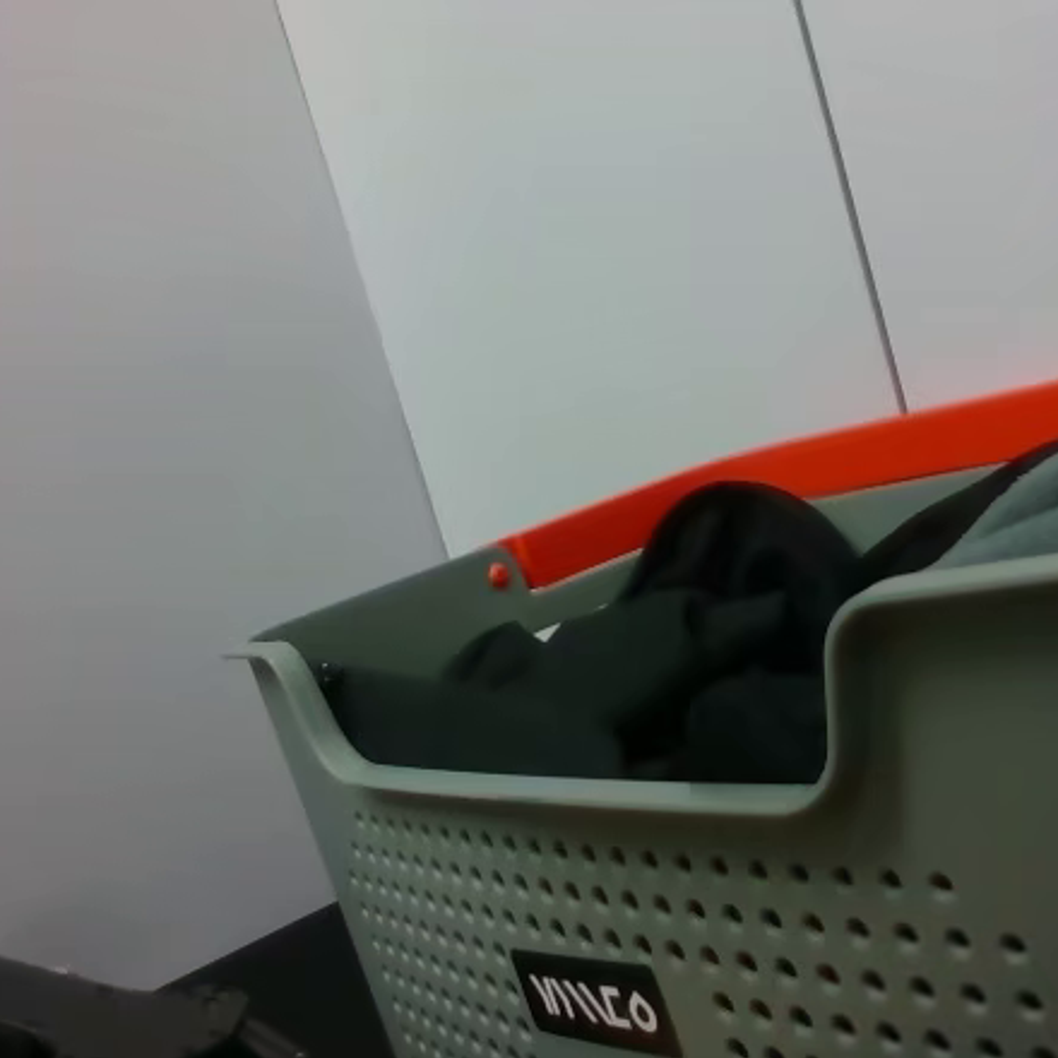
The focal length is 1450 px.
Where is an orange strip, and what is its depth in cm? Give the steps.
Location: (987, 431)
Opposite edges: (851, 429), (866, 487)
Size in the image = √((866 - 851)² + (487 - 429)²) = 60 px
True size ≈ 2.3 cm
Distance = focal length · true size / size in the image = 1450 · 2.3 / 60 = 55.6 cm
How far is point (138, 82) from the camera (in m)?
0.74
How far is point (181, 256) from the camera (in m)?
0.75
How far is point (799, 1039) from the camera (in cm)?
29.3
